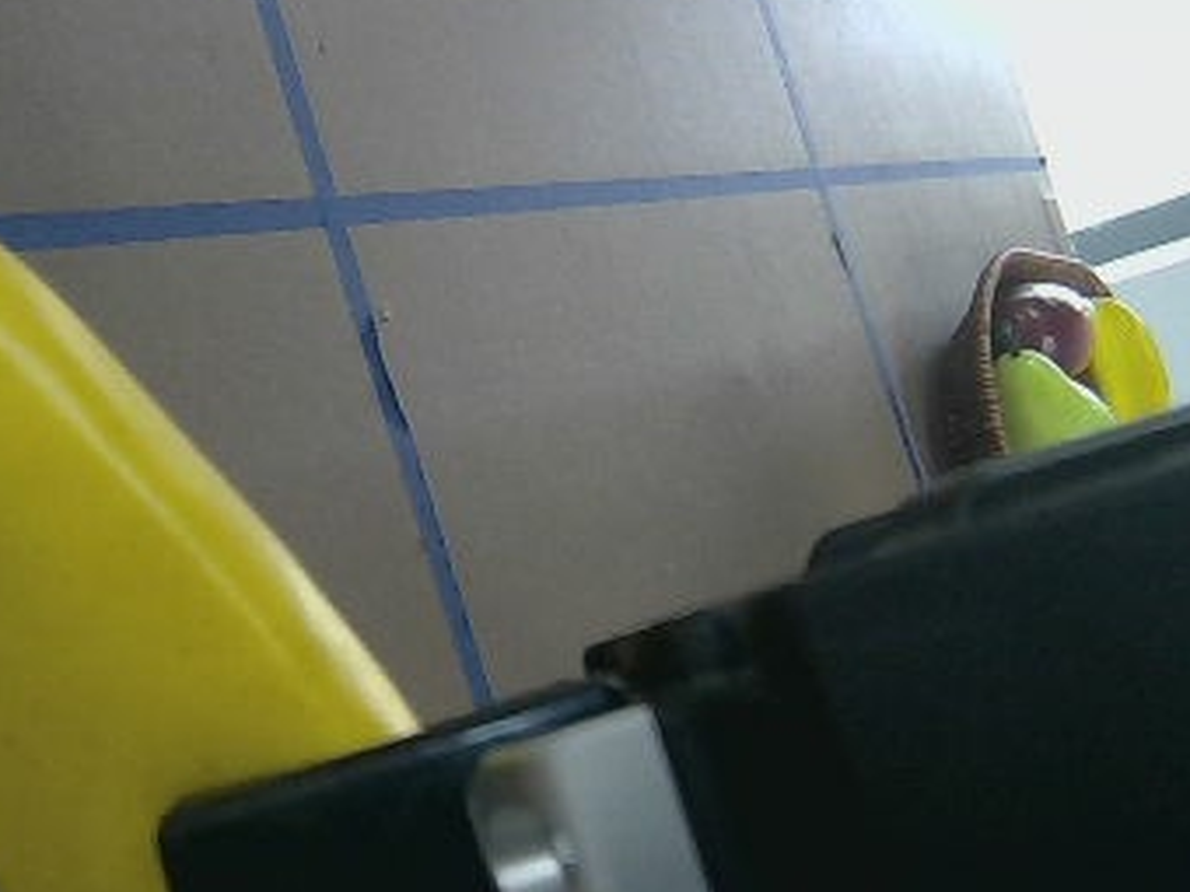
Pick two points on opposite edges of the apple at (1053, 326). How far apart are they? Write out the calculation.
True size ≈ 5.3 cm
Opposite edges: (996, 311), (1094, 338)
Apparent size = √((1094 − 996)² + (338 − 311)²) = 102 px
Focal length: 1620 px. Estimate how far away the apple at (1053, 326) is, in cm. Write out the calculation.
Depth = focal length × true size ÷ apparent size = 1620 × 5.3 ÷ 102 = 84.2 cm
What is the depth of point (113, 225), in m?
0.456
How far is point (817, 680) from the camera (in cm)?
11.9
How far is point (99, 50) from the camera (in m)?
0.469
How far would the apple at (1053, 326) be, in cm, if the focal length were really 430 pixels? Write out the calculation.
Depth = focal length × true size ÷ apparent size = 430 × 5.3 ÷ 102 = 22.3 cm
